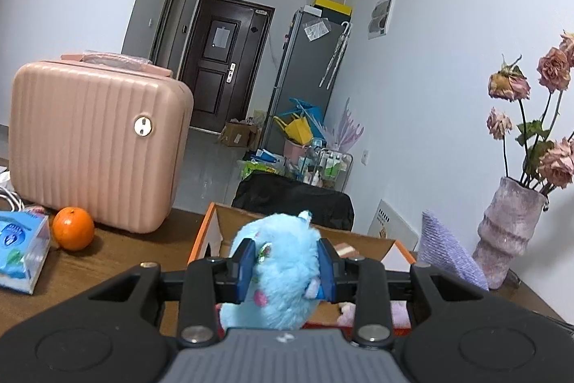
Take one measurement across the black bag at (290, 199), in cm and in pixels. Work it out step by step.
Actual span ≈ 48.8 cm
Opposite edges: (238, 186), (353, 215)
Span in pixels = √((353 - 238)² + (215 - 186)²) = 119 px
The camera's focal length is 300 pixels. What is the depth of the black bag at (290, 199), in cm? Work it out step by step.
Distance from the camera = focal length × actual span / span in pixels = 300 × 48.8 / 119 = 123.0 cm
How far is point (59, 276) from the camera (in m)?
0.280
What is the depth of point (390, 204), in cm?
147.7
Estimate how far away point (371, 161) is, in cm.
179.6
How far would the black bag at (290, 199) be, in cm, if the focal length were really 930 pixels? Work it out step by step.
Distance from the camera = focal length × actual span / span in pixels = 930 × 48.8 / 119 = 381.4 cm
